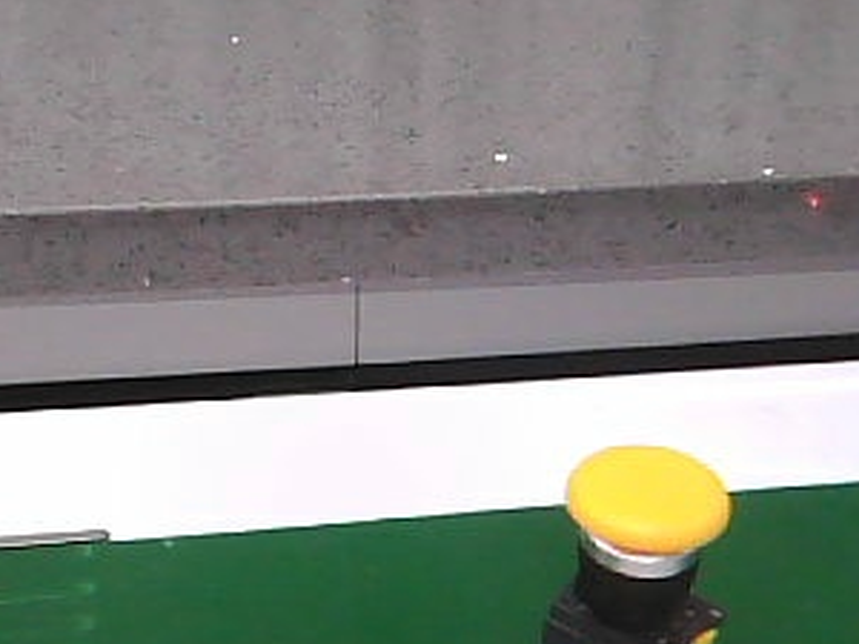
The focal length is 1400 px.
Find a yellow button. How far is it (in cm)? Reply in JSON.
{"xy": [657, 502], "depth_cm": 33.2}
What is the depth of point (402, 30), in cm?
73.1
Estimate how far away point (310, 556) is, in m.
0.430
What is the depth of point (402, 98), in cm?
65.5
